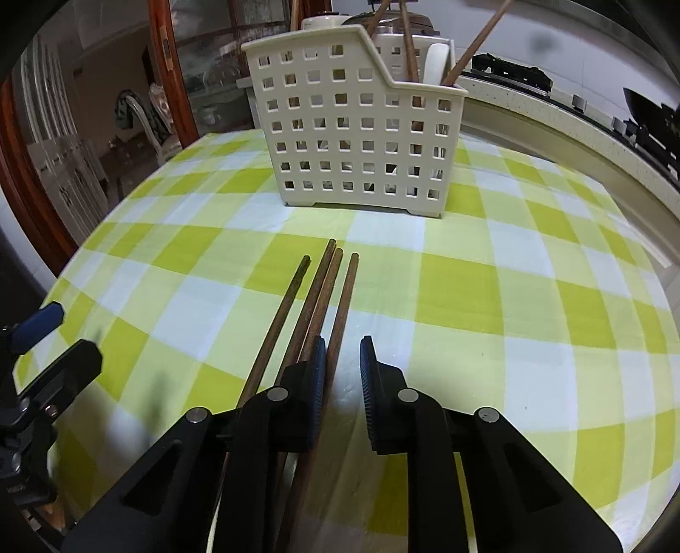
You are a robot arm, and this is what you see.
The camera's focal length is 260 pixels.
**Question:** Check whether the distance from the camera to point (133,232) exceeds 470 mm.
**Answer:** nope

**Question:** Which lies at a shorter distance from the camera: point (142,383) or point (196,287)?
**Answer:** point (142,383)

**Question:** From where the camera stands, is point (156,131) or point (307,98) closer?
**Answer:** point (307,98)

**Question:** If I drew a straight line from point (156,131) to point (405,432), how long would it be (millimetres)? Just the number.
**Answer:** 2456

**Question:** Tell me how far it is between point (142,383) and point (133,232). Use millimetres. Just the number.
**Answer:** 214

**Question:** Point (336,467) — depth (millimetres)? Just the number.
**Answer:** 98

**Question:** Point (405,432) is how far from the camera (millimetres)? Just the number.
**Answer:** 67

**Question:** how far between point (336,467) and point (307,98)
Use millimetres. Just the number.
**Answer:** 216

